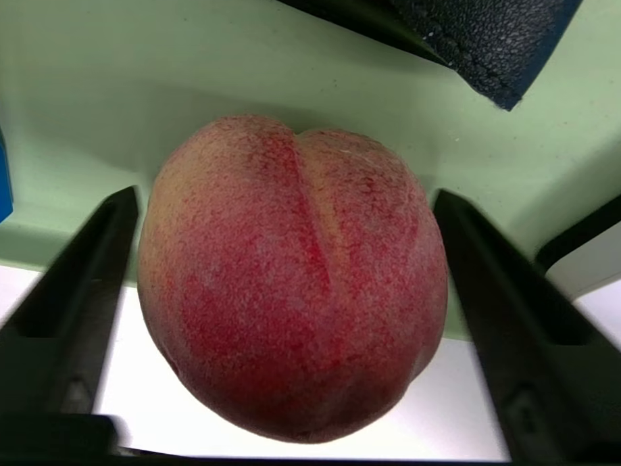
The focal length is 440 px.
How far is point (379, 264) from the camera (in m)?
0.074
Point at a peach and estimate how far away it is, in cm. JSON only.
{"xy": [294, 284], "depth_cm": 7.0}
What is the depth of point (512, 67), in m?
0.071
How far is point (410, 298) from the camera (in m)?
0.076
